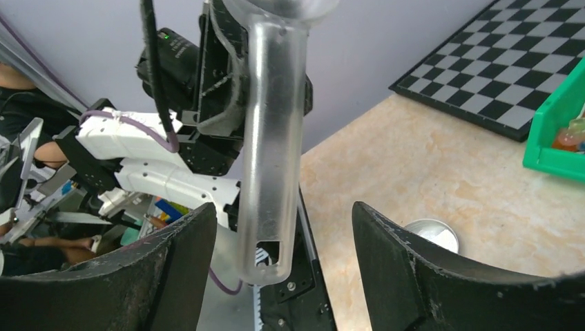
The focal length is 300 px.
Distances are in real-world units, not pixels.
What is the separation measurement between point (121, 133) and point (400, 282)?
40.0 centimetres

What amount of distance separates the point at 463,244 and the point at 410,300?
349mm

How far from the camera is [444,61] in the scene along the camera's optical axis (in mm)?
610

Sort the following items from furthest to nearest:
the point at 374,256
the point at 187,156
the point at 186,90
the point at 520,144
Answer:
1. the point at 520,144
2. the point at 187,156
3. the point at 186,90
4. the point at 374,256

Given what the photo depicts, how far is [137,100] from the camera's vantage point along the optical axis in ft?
2.163

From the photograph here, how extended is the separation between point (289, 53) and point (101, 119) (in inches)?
15.49

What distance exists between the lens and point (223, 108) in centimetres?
19.0

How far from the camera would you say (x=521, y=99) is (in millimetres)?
437

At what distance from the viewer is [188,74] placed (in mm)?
267

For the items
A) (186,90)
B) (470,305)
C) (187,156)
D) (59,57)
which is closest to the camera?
(470,305)

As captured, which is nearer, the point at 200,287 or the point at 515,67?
the point at 200,287

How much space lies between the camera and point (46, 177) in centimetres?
70.4

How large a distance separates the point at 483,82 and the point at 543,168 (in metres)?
0.218

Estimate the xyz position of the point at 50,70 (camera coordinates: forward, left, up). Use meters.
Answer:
(0.605, 0.497, 0.194)

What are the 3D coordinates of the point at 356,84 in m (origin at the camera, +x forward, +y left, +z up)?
(0.711, -0.151, 0.192)

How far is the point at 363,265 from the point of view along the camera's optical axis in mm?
127

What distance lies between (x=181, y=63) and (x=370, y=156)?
1.357 ft

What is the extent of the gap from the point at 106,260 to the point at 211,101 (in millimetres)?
133

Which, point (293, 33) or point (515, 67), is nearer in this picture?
point (293, 33)

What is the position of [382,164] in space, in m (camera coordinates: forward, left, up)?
(0.550, -0.165, 0.001)

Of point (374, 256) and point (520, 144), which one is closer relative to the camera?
point (374, 256)

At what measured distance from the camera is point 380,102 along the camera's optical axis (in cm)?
68.4

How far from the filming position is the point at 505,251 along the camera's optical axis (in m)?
0.338
